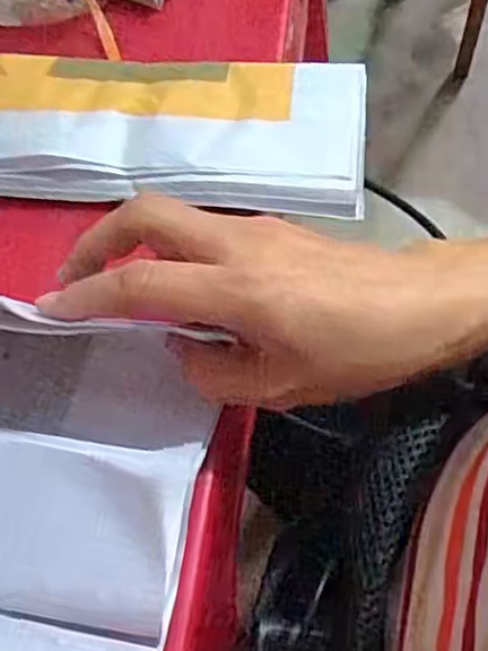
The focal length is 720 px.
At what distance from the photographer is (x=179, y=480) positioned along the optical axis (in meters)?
0.297

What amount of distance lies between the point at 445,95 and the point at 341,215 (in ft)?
2.335

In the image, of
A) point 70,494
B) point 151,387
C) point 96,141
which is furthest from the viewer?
point 96,141

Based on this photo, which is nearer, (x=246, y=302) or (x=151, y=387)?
(x=246, y=302)

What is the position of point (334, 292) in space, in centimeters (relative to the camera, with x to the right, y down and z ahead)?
(3.4, -1.3, 26.9)

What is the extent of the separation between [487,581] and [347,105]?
237 millimetres

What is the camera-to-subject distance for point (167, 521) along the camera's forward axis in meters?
0.290

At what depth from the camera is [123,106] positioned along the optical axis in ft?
1.285

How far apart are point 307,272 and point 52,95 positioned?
0.735ft

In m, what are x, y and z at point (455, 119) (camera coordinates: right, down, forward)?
(0.297, -0.288, 0.985)

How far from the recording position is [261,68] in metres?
0.391

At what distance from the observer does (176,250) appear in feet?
0.897

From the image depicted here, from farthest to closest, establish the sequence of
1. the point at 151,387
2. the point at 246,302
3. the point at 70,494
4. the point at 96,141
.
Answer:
1. the point at 96,141
2. the point at 151,387
3. the point at 70,494
4. the point at 246,302

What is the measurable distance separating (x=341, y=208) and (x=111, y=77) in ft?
0.513

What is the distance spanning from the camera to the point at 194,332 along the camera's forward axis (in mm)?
267

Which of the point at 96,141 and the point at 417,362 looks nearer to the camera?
the point at 417,362

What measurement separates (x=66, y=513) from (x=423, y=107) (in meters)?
0.847

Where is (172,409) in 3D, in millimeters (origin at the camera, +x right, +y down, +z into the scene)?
(-31, 35, 322)

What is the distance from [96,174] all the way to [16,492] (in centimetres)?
16.4

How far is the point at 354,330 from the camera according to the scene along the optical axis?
272 millimetres

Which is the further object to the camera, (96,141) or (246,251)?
(96,141)

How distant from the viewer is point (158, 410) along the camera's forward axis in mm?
324

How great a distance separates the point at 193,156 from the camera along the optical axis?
365 millimetres
